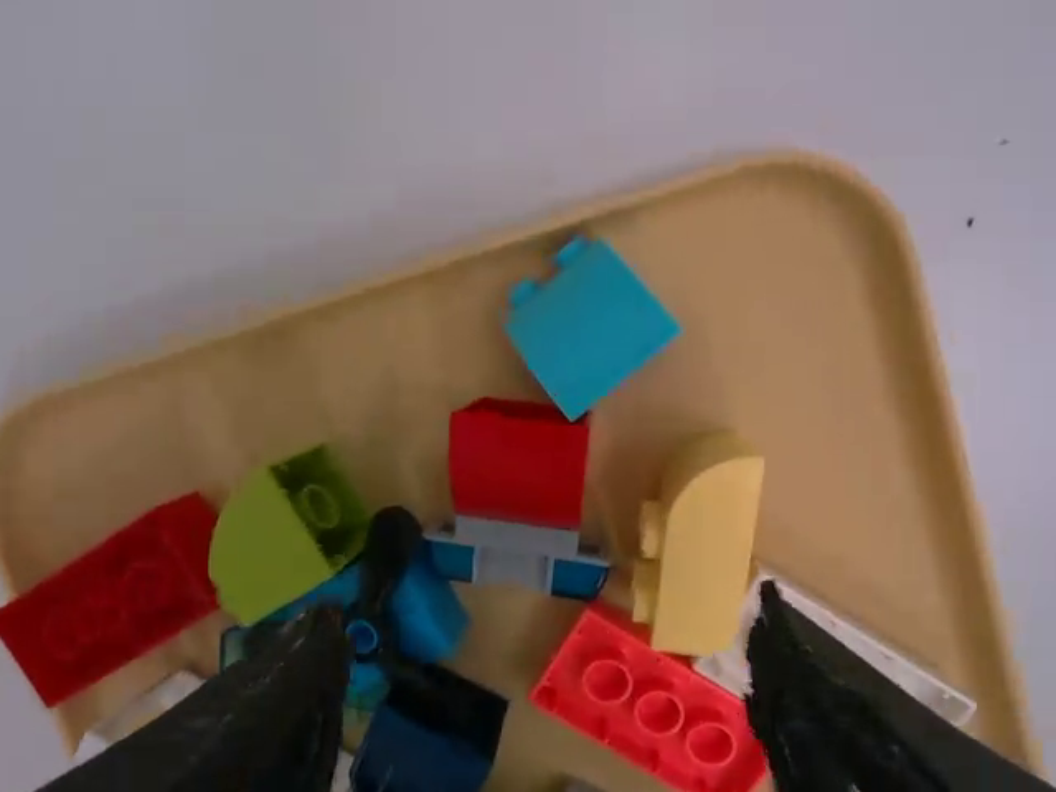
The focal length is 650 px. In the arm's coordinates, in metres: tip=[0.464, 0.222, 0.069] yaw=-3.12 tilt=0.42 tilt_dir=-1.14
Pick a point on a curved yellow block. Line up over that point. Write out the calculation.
Curved yellow block: pixel (710, 545)
Where the gripper would land: (598, 501)
Offset right in the picture ≈ 0.028 m
Offset up in the picture ≈ -0.003 m
Picture right, in the arm's axes = (cos(yaw), sin(yaw)) = (cos(-3.12), sin(-3.12)) = (-1.000, -0.022)
Picture up, in the arm's axes = (-sin(yaw), cos(yaw)) = (0.022, -1.000)
Move = offset right · picture right + offset up · picture up = 0.028 · (-1.000, -0.022) + (-0.003) · (0.022, -1.000) = (-0.028, 0.002) m
Goal = tip + move = (0.464, 0.222) + (-0.028, 0.002) = (0.436, 0.224) m
Distance to move = √((-0.028)² + 0.002²) = 0.028 m
Lined up to begin with (within 0.02 m)? 0.028 ≥ 0.02, so no
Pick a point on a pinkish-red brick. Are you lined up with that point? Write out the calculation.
Pinkish-red brick: pixel (652, 702)
Where the gripper would land: (598, 501)
Offset right in the picture ≈ 0.016 m
Offset up in the picture ≈ -0.053 m
Picture right, in the arm's axes = (cos(yaw), sin(yaw)) = (cos(-3.12), sin(-3.12)) = (-1.000, -0.022)
Picture up, in the arm's axes = (-sin(yaw), cos(yaw)) = (0.022, -1.000)
Move = offset right · picture right + offset up · picture up = 0.016 · (-1.000, -0.022) + (-0.053) · (0.022, -1.000) = (-0.017, 0.053) m
Goal = tip + move = (0.464, 0.222) + (-0.017, 0.053) = (0.447, 0.275) m
Distance to move = √((-0.017)² + 0.053²) = 0.056 m
Lined up (within 0.02 m)? 0.056 ≥ 0.02, so no
